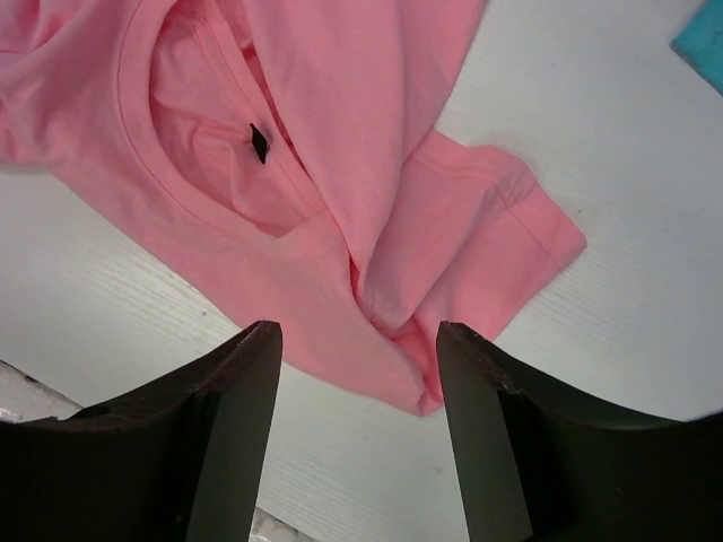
the counter seen at (610, 147) distance from lens: 11 in.
the collar seen at (145, 169) to the counter seen at (610, 147) dist: 11 in.
the t-shirt seen at (373, 113) depth estimate: 10 in.
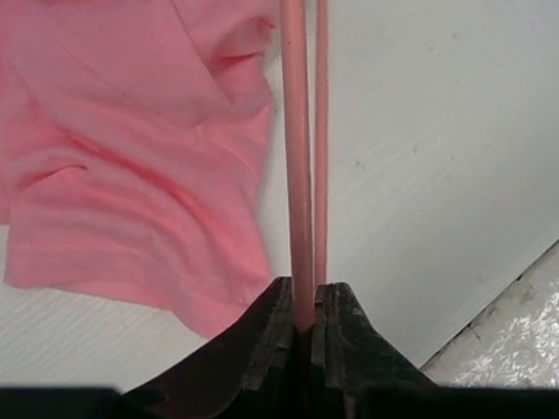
pixel (385, 128) distance from lens: 13 in.
pixel (195, 37) to pixel (485, 128) dist: 7 in.
pixel (195, 37) depth estimate: 12 in.
